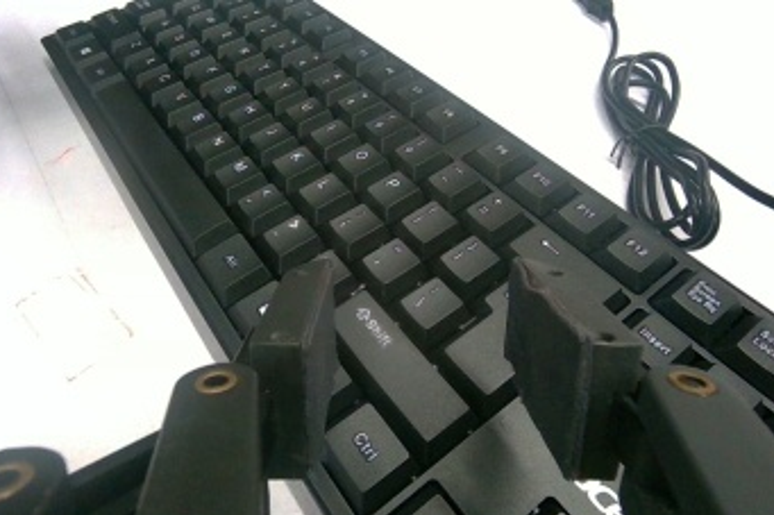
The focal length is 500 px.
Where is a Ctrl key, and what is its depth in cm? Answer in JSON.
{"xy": [366, 457], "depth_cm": 11.7}
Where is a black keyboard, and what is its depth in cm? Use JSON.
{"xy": [296, 153], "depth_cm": 18.0}
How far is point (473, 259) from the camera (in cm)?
14.7
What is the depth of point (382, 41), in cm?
26.5
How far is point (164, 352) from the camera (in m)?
0.157
